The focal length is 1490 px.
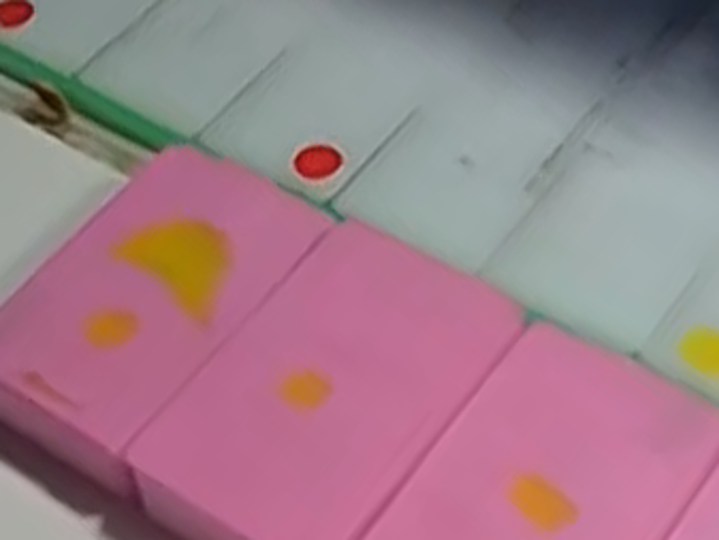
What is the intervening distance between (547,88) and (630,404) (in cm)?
9.9

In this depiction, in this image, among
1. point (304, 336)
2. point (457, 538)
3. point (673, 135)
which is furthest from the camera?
point (673, 135)

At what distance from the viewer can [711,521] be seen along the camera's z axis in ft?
0.838

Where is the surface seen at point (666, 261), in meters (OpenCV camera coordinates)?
(0.064, -0.002, 0.310)

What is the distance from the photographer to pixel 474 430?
10.61 inches

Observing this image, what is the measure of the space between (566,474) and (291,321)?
0.062 meters

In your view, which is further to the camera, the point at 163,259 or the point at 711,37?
the point at 711,37

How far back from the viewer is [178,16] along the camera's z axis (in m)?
0.371

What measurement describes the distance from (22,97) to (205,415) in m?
0.126

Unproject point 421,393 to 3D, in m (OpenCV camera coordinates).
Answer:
(0.011, 0.023, 0.275)

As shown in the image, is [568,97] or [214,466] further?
[568,97]

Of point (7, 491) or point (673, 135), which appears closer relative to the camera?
point (7, 491)

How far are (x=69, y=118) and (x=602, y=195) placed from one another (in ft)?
0.422

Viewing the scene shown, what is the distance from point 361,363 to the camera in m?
0.280

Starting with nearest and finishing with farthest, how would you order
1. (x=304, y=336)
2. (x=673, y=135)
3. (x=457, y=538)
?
(x=457, y=538) < (x=304, y=336) < (x=673, y=135)

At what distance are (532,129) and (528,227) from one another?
0.096 ft

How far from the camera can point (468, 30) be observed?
0.359 meters

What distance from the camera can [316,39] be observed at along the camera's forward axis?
1.190 ft

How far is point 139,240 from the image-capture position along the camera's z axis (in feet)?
0.995

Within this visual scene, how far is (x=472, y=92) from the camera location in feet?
1.128

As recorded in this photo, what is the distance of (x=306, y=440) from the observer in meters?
0.270

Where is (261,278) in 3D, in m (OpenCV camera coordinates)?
(-0.020, 0.002, 0.297)

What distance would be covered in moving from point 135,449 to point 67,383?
0.074 ft
